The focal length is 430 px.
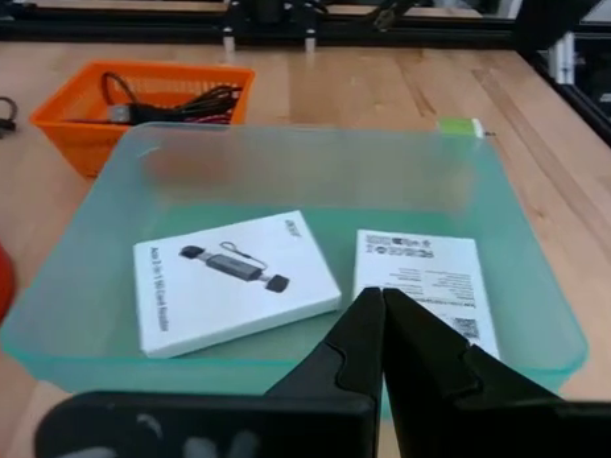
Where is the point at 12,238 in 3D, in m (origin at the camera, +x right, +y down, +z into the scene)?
(-0.207, 0.007, 0.312)

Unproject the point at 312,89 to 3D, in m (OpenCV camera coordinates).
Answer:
(0.008, -0.160, 0.492)

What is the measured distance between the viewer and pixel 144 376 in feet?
0.603

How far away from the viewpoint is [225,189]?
0.330m

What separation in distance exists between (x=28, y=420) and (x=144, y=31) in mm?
502

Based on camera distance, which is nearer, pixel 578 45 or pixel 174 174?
pixel 174 174

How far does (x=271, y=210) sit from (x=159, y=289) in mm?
109

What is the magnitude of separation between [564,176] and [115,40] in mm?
558

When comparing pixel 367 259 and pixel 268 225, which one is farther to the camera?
pixel 268 225

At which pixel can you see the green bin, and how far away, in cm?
(89,256), 23.8 cm

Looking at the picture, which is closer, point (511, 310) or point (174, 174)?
point (511, 310)

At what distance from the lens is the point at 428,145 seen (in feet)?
0.992

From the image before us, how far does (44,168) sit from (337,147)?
25.2cm

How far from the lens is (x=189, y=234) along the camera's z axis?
11.53 inches

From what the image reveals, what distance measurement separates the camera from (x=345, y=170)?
31.7 cm

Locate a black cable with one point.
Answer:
[152, 114]

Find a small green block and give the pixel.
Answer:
(458, 128)

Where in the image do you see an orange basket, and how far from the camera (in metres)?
(77, 112), 0.363 metres

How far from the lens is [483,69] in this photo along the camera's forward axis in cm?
54.4

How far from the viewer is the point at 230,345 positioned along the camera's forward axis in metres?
0.247

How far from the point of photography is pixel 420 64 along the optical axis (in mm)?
549
